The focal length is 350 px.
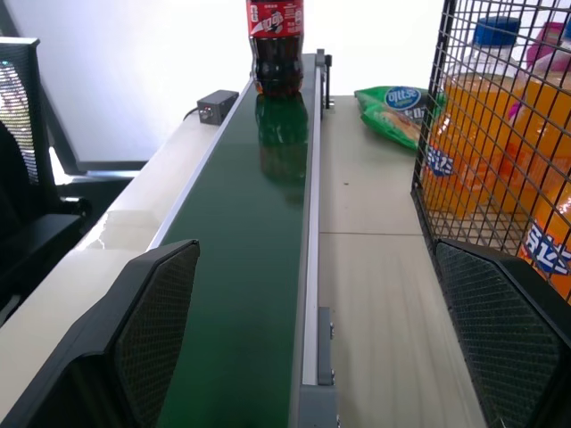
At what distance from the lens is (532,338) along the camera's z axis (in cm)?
6.3

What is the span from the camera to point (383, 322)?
9.34 inches

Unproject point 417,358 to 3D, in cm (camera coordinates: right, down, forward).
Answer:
(8.2, 8.8, 21.5)

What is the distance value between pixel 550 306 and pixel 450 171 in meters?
0.26

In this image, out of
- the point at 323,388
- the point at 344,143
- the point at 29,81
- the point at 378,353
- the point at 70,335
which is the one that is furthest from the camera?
the point at 29,81

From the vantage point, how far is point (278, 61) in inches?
15.57

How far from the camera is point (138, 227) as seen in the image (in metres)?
0.34

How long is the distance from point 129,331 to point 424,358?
203 millimetres

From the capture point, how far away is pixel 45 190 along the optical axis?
2.168 ft

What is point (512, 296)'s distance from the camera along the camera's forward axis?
0.225ft

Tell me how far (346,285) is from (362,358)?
5.9cm

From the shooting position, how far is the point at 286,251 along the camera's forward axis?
0.19m

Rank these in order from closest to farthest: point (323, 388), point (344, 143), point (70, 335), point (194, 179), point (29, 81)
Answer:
point (70, 335)
point (323, 388)
point (194, 179)
point (344, 143)
point (29, 81)

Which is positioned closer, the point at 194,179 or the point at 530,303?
the point at 530,303

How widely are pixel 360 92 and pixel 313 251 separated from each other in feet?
1.38

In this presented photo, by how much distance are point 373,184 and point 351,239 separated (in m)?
0.10

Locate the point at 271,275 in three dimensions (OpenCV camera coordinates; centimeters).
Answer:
(-0.6, 3.1, 17.6)

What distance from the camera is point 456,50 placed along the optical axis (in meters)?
0.27

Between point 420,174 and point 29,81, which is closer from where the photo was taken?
point 420,174

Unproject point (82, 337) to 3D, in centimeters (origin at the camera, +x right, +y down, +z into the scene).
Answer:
(-3.4, 2.1, 5.9)

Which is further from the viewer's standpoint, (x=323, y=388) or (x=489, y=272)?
(x=323, y=388)

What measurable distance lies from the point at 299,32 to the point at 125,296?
386 mm

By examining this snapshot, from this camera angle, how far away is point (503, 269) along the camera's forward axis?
2.87 inches
